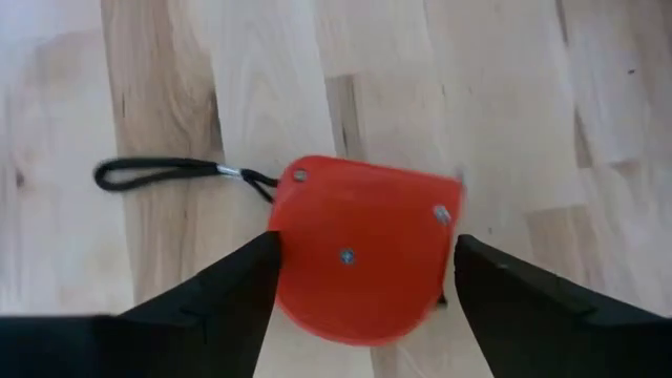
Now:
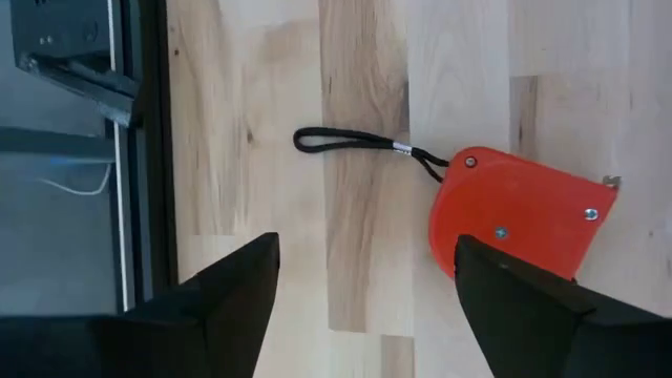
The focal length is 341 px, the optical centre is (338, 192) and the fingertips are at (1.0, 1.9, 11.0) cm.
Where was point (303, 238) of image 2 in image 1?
[104, 305]
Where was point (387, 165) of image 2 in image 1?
[202, 192]
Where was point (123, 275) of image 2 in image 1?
out of view
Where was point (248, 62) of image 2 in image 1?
[14, 85]
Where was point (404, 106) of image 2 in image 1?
[214, 122]
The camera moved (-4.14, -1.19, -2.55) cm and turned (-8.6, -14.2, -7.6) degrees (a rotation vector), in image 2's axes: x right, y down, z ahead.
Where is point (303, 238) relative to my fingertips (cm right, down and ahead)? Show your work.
Match in image 1: (104, 305)
Lens distortion: small
With the camera's turn undone = (104, 305) rotated by (8.6, 14.2, 7.6) degrees = (209, 219)
Parallax in x = 209 - 303 = -94 px
Pixels from centre = 209 - 338 = -129 px
Depth = (focal length * move right - pixels from centre * move ahead) / parallax = (341 * (-4.14) - (-129) * (-2.55)) / (-94) = (-1411.74 - 328.95) / (-94) = -1740.69 / (-94) = 18.5 cm
Right of the camera = (x - centre x) * depth / focal length = (303 - 338) * 18.5 / 341 = -1.9 cm
Down from the camera = (y - centre y) * depth / focal length = (238 - 192) * 18.5 / 341 = 2.5 cm
From the fingertips = (right, down, depth) - fingertips = (-1.9, 2.5, 18.5) - (1.0, 1.9, 11.0) = (-2.9, 0.6, 7.5) cm
Would the fingertips close on that exact spot? no
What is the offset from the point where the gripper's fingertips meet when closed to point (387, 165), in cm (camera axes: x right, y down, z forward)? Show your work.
Match in image 1: (202, 192)
Lens distortion: small
With the camera's turn undone = (202, 192) rotated by (8.6, 14.2, 7.6) degrees = (296, 130)
Parallax in x = 296 - 387 = -91 px
Pixels from centre = 296 - 338 = -42 px
Depth = (focal length * move right - pixels from centre * move ahead) / parallax = (341 * (-4.14) - (-42) * (-2.55)) / (-91) = (-1411.74 - 107.1) / (-91) = -1518.84 / (-91) = 16.7 cm
Right of the camera = (x - centre x) * depth / focal length = (387 - 338) * 16.7 / 341 = 2.4 cm
Down from the camera = (y - centre y) * depth / focal length = (165 - 192) * 16.7 / 341 = -1.3 cm
From the fingertips = (right, down, depth) - fingertips = (2.4, -1.3, 16.7) - (1.0, 1.9, 11.0) = (1.4, -3.2, 5.7) cm
Would the fingertips close on that exact spot? no
